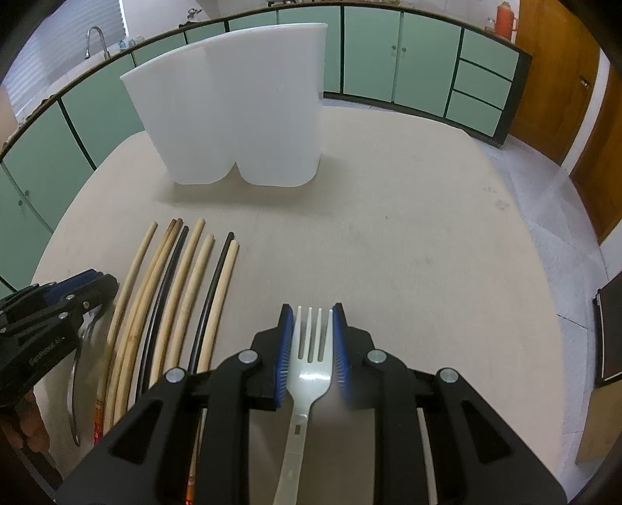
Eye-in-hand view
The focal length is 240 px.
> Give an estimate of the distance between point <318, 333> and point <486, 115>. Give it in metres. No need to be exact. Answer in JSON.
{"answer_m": 1.74}
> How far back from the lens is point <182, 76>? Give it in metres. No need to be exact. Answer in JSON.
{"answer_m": 0.11}
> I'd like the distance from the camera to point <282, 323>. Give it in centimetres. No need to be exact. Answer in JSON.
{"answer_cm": 10}
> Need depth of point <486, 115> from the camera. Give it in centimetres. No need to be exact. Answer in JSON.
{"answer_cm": 105}
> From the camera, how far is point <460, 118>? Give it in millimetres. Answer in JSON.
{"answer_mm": 1176}
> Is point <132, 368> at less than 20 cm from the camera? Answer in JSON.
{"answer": true}
